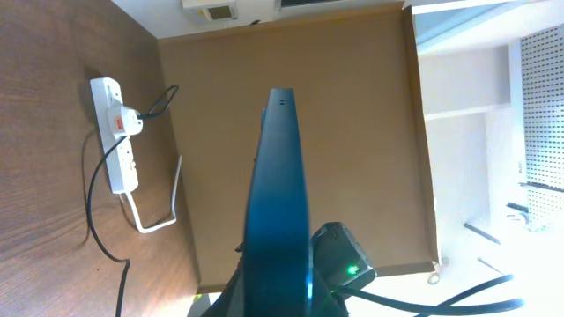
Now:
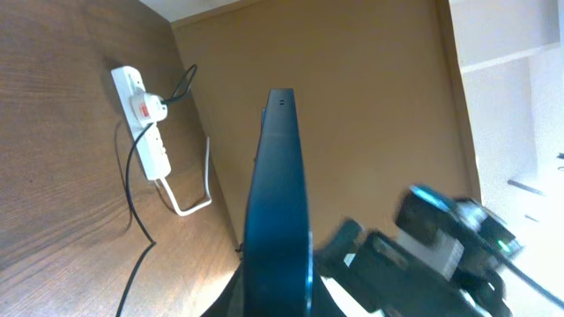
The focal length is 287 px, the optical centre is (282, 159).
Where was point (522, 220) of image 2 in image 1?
[473, 262]
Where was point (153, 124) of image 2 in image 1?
[126, 138]
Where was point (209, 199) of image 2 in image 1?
[174, 218]
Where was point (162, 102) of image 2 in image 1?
[138, 117]
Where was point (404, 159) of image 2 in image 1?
[369, 196]
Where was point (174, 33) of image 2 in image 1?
[159, 50]
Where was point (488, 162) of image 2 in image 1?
[447, 205]
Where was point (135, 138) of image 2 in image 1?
[105, 150]
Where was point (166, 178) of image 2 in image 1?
[131, 193]
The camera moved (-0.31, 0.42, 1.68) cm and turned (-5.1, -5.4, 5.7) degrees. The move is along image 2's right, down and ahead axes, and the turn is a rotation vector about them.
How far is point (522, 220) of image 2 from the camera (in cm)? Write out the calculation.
In image 1: (473, 262)
Lens distortion: small
With the camera's turn undone = (473, 262) rotated by (5.1, 5.4, -5.7) degrees = (518, 219)
Disparity in x = 518 − 522 = -4 px, too small to triangulate
Depth by eye ≈ 214.2 cm
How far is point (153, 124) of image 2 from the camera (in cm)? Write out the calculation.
In image 1: (126, 138)
Lens distortion: small
With the camera's turn undone = (126, 138) rotated by (5.1, 5.4, -5.7) degrees = (156, 127)
Disparity in x = 156 − 153 = 3 px, too small to triangulate
Depth by eye ≈ 53.7 cm
